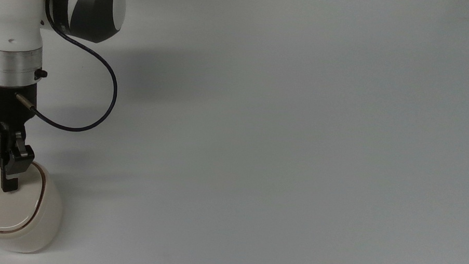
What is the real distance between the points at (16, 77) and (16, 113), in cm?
5.3
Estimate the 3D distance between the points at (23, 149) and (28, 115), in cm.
4.8
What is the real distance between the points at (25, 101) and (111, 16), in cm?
16.4
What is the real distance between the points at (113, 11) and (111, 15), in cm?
0.5
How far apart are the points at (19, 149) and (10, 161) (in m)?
0.026
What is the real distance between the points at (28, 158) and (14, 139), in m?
0.033
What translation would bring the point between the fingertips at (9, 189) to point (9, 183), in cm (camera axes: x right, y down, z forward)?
0.9, -1.1, -2.0
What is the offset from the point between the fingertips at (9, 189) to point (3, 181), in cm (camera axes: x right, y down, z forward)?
-0.1, -1.4, -2.0
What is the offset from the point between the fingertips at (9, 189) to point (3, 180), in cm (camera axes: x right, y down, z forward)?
-0.1, -1.5, -2.0
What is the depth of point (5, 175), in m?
0.688
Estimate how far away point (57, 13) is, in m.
0.628
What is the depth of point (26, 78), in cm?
60.2
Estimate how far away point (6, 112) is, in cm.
61.5
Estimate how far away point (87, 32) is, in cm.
64.3
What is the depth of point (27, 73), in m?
0.601
